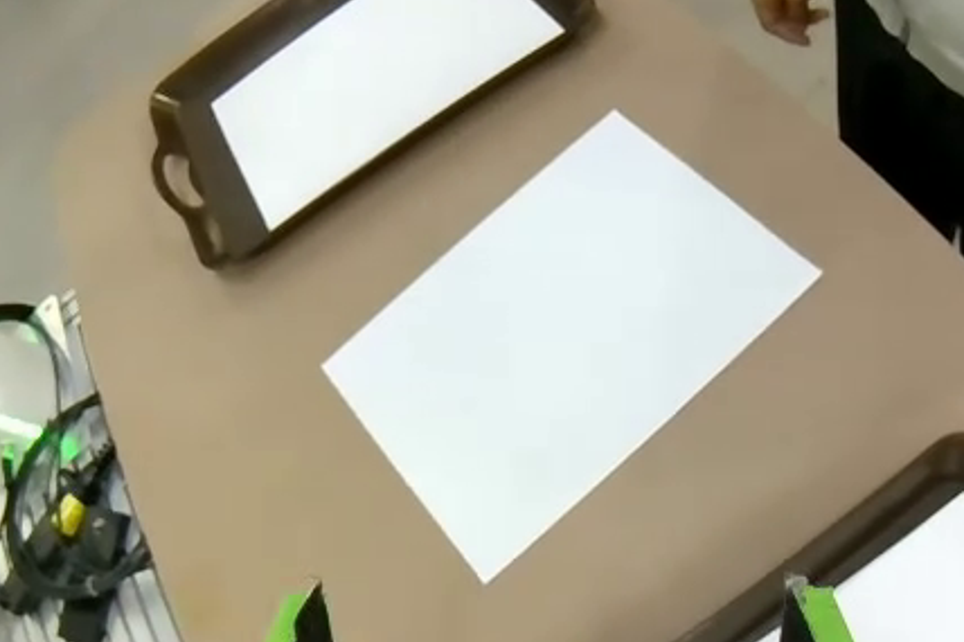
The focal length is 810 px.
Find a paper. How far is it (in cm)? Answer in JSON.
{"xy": [537, 354], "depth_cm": 54.3}
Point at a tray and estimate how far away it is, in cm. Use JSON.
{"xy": [197, 172], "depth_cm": 69.2}
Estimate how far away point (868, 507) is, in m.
0.444
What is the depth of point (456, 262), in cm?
58.7
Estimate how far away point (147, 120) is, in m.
0.754
